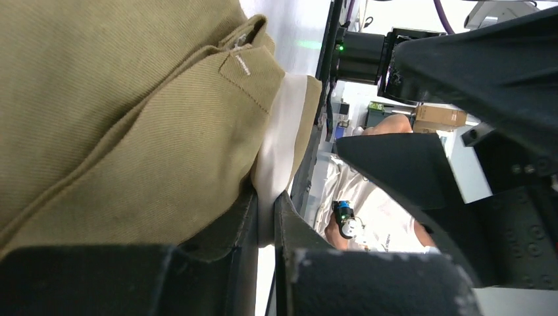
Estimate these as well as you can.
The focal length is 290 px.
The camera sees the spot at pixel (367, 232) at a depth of 1087 mm.
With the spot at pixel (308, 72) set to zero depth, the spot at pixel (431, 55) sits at -162 mm.
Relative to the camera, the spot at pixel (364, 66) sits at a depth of 350 mm.
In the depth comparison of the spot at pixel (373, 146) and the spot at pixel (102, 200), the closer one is the spot at pixel (102, 200).
